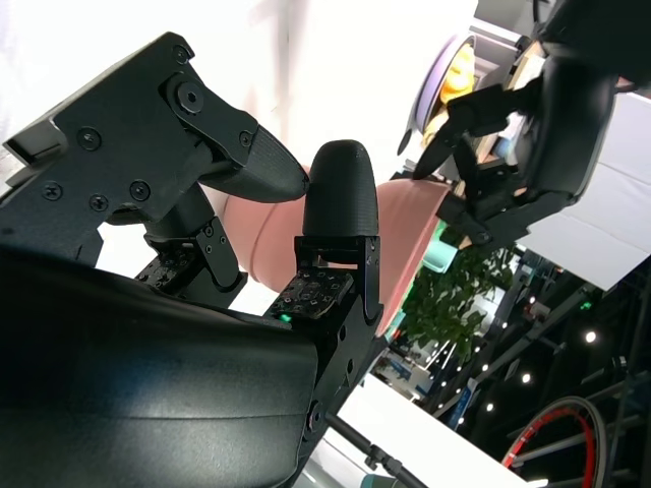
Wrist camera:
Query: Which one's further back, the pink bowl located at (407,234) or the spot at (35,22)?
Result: The pink bowl located at (407,234), I'd say.
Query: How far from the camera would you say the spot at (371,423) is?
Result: Approximately 202.2cm.
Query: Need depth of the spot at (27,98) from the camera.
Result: Around 17.8cm.
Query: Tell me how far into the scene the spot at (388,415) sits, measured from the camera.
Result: About 205.0cm.
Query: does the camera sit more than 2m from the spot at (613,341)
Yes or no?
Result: yes
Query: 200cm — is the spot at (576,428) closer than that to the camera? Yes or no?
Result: no
